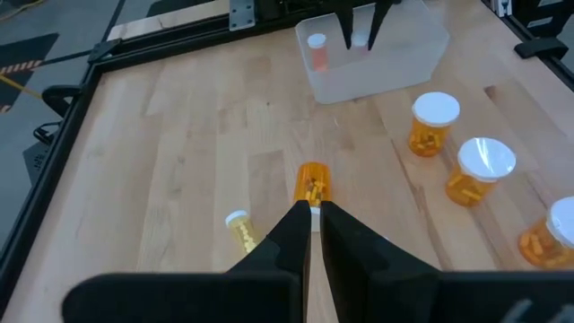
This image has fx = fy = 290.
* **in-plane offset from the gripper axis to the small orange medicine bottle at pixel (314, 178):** Right 0.02 m; down 0.07 m
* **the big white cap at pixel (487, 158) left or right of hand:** Right
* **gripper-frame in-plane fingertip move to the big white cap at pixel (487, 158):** Right 0.17 m; down 0.03 m
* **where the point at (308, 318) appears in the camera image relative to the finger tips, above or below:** Below
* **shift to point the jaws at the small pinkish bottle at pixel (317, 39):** Right 0.03 m; up 0.08 m
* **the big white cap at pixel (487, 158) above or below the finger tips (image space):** Above
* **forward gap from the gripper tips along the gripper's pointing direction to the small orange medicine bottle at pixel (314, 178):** 0.20 m
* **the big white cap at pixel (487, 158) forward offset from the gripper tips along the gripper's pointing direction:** 0.15 m
